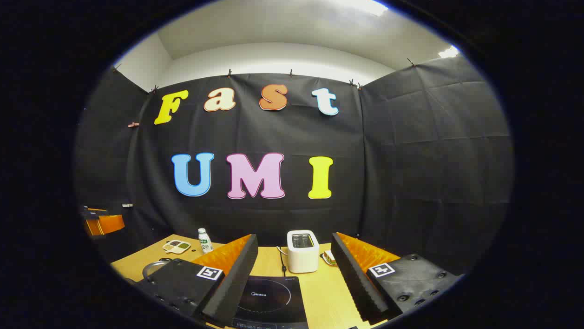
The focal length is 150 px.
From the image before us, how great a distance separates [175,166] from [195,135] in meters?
0.29

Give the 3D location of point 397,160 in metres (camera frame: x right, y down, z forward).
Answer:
(0.721, -0.036, 0.836)

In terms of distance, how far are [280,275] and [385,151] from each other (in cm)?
109.5

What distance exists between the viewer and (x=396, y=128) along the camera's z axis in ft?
2.83

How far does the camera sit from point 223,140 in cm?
91.7

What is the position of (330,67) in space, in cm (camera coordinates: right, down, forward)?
(42.0, -123.6, 129.0)

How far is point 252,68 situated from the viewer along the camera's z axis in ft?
3.59

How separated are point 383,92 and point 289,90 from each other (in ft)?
2.71

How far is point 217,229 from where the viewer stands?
84.9 cm

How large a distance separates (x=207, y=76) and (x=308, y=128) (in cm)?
107.8

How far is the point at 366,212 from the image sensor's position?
985 millimetres

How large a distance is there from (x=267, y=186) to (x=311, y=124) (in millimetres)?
586

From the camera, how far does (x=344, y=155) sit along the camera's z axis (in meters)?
1.06

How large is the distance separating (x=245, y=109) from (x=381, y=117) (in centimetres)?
105.7

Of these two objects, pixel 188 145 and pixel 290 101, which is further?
pixel 290 101

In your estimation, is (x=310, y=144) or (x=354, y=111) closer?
(x=310, y=144)

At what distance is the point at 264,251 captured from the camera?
707 millimetres

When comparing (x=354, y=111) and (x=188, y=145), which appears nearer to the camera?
(x=188, y=145)

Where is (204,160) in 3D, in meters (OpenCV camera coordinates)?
(-0.586, -0.037, 0.873)

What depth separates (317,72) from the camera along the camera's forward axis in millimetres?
1235

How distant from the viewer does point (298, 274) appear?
47.5 centimetres
